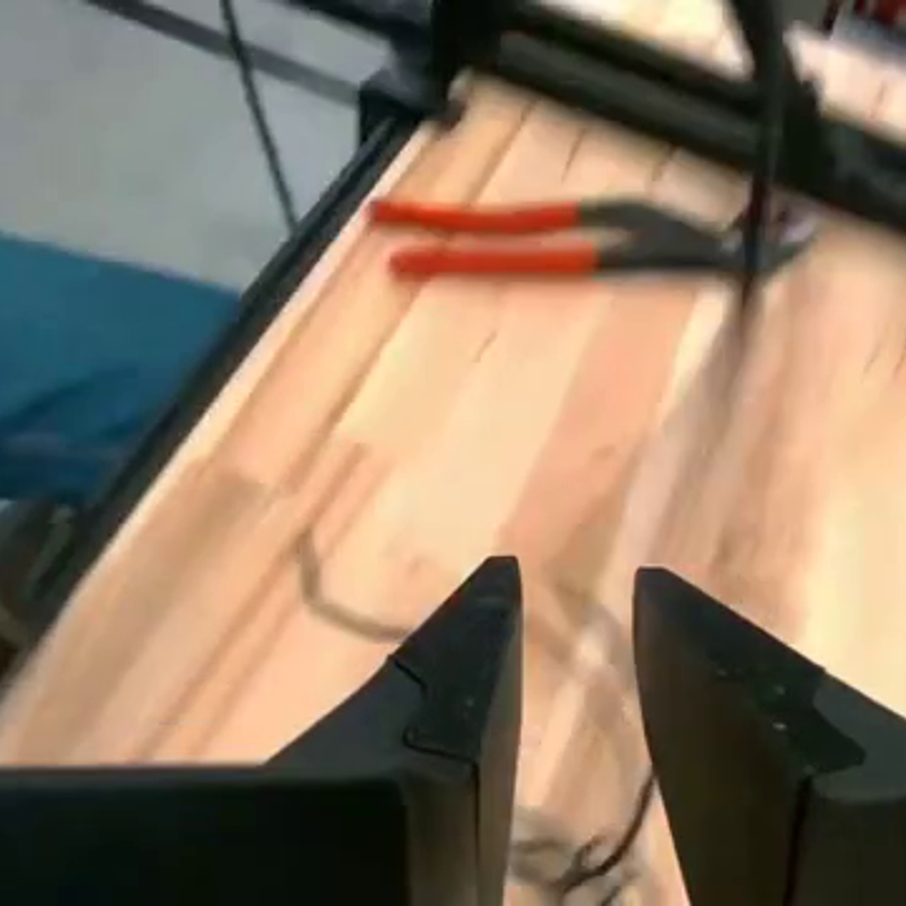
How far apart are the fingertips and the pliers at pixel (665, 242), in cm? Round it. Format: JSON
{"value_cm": 36}
